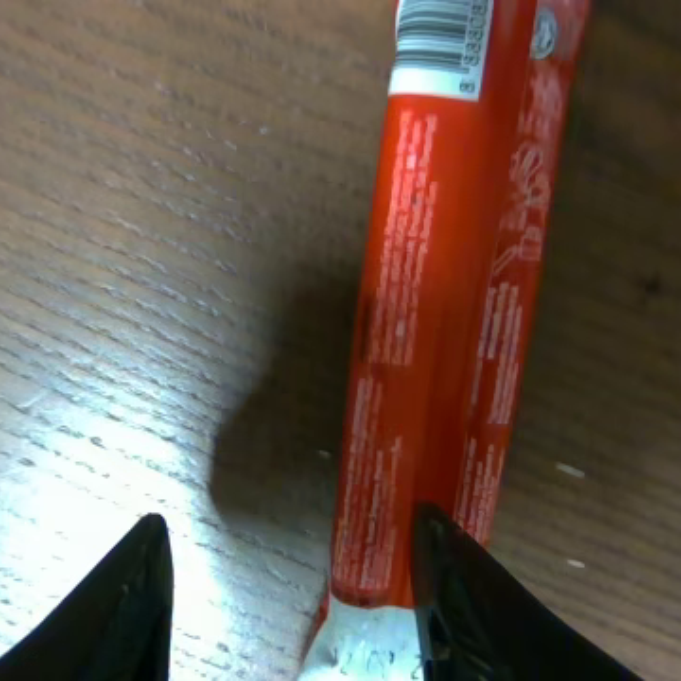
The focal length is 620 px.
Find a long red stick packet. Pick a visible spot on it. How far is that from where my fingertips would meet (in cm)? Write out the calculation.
Where the fingertips would meet: pixel (275, 563), depth ≈ 9.5 cm
Long red stick packet: pixel (485, 50), depth ≈ 9.3 cm
Forward = object depth - fingertip depth = 9.3 - 9.5 = -0.2 cm
Right of the fingertips ≈ 3.2 cm
Down from the fingertips ≈ -7.9 cm
Distance = √(forward² + right² + down²) = √((-0.2)² + 3.2² + (-7.9)²) = 8.5 cm
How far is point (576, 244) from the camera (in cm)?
10.6
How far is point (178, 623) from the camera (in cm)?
11.8
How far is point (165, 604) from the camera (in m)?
0.087
